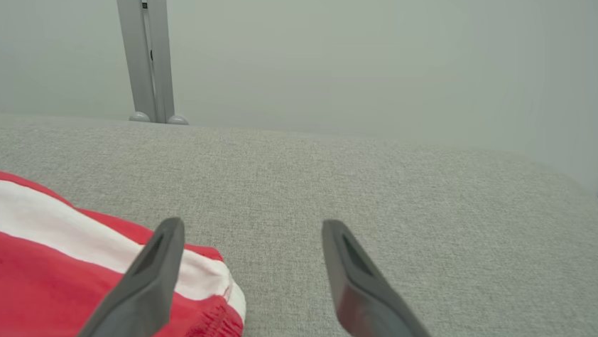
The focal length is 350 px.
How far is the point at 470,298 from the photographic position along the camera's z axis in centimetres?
21.5

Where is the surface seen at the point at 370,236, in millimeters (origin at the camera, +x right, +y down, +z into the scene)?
(47, 46, 244)

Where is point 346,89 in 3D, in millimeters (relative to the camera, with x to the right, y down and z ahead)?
(81, -139, 661)

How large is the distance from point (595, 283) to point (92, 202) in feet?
1.11

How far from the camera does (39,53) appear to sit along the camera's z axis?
1.835ft

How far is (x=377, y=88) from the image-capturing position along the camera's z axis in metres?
0.67

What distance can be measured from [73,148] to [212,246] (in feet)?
0.57

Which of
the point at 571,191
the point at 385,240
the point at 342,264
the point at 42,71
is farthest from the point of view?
the point at 42,71

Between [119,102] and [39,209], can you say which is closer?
[39,209]

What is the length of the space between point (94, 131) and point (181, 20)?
318mm

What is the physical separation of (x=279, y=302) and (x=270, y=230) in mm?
56

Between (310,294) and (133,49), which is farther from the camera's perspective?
(133,49)

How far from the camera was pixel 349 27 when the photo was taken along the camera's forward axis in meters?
0.61

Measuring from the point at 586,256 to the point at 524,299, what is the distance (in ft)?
0.28

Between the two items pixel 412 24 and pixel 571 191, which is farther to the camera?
pixel 412 24

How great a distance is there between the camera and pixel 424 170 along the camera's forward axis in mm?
337

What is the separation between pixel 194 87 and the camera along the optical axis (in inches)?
24.73

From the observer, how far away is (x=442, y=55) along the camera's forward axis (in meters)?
0.65

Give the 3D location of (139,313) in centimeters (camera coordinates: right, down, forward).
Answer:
(-3.4, 3.1, 6.8)

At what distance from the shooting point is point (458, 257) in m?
0.24

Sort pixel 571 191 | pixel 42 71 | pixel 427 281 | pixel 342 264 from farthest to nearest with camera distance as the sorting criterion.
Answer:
pixel 42 71, pixel 571 191, pixel 427 281, pixel 342 264

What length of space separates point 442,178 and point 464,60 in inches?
16.15

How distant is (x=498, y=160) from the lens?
390 mm
